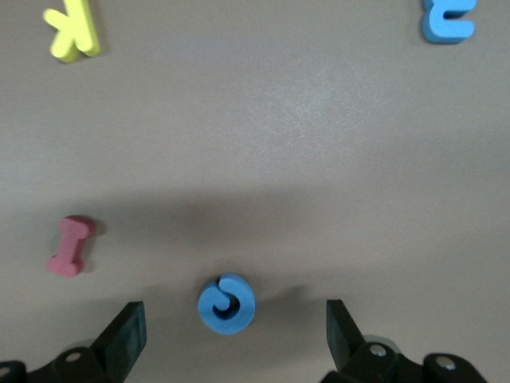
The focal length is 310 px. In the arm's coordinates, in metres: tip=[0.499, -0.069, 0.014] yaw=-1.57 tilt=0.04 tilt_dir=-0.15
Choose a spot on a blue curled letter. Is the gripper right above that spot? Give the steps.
Blue curled letter: pixel (226, 303)
Going straight down, the gripper lands at: (237, 299)
Error right in the picture ≈ -0.007 m
Error up in the picture ≈ -0.004 m
Picture right, in the arm's axes = (cos(yaw), sin(yaw)) = (cos(-1.57), sin(-1.57)) = (0.001, -1.000)
Picture up, in the arm's axes = (-sin(yaw), cos(yaw)) = (1.000, 0.001)
Move = error right × picture right + error up × picture up = -0.007 × (0.001, -1.000) + (-0.004) × (1.000, 0.001) = (-0.004, 0.007) m
Target = tip + move = (0.499, -0.069) + (-0.004, 0.007) = (0.495, -0.062) m
Length of the move = √((-0.004)² + 0.007²) = 0.008 m
Lined up (within 0.02 m)? 0.008 < 0.02, so yes
